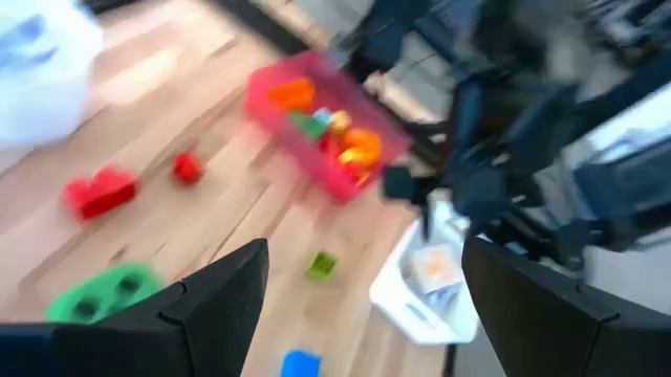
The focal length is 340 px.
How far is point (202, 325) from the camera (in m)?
0.065
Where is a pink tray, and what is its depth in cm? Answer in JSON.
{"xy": [341, 95], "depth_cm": 67.6}
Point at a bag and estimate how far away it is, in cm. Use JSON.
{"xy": [49, 30], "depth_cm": 38.3}
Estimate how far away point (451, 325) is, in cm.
49.8
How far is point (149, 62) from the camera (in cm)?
51.4
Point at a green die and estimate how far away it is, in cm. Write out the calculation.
Pixel: (320, 271)
Endpoints: (316, 280), (329, 255)
Span in pixels = √((329 − 316)² + (280 − 255)²) = 28 px
Actual span ≈ 3.8 cm
Depth = focal length × actual span ÷ span in pixels = 340 × 3.8 ÷ 28 = 46.1 cm
